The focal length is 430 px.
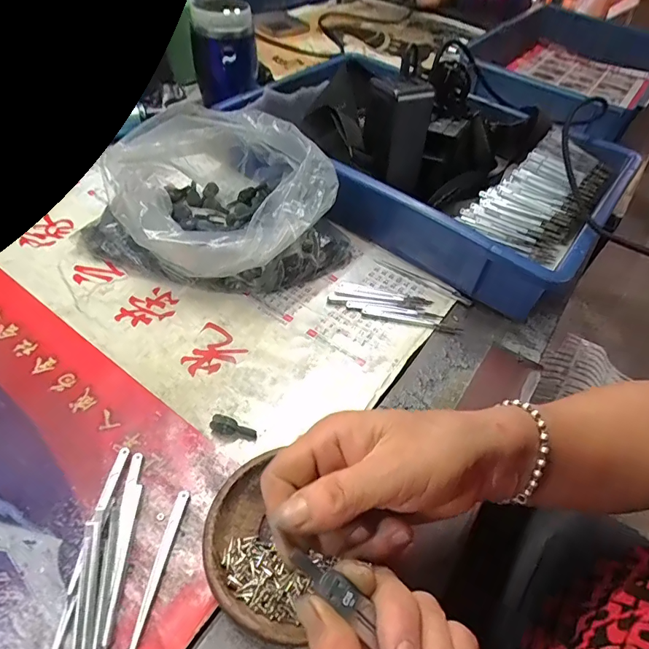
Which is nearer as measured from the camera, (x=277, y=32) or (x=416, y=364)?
(x=416, y=364)

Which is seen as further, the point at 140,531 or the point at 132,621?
the point at 140,531

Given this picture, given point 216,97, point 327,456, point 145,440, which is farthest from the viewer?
point 216,97

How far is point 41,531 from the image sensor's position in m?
0.279

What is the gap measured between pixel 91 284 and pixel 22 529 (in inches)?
8.68

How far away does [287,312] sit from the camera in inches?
16.17

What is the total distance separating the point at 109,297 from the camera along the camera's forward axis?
40.8cm

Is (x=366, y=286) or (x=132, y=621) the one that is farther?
(x=366, y=286)

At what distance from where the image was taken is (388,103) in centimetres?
41.6

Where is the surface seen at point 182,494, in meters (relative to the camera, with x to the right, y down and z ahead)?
(-0.097, 0.116, 0.294)

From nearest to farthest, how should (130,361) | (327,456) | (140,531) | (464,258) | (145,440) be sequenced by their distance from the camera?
1. (327,456)
2. (140,531)
3. (145,440)
4. (130,361)
5. (464,258)

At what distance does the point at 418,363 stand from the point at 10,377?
0.336m

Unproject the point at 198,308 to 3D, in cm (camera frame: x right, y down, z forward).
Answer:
(-11.9, -1.5, 41.0)

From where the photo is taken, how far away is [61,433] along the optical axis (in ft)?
1.059

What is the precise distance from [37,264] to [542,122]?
0.590 meters

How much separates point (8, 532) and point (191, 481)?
114 millimetres

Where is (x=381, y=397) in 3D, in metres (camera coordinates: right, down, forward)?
(0.047, 0.061, 0.354)

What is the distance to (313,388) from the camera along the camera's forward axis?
0.358 meters

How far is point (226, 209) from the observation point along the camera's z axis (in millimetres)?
489

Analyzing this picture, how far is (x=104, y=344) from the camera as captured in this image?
374mm

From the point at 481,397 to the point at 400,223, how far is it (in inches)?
7.31

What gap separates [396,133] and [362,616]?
1.339ft

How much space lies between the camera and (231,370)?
36.5cm
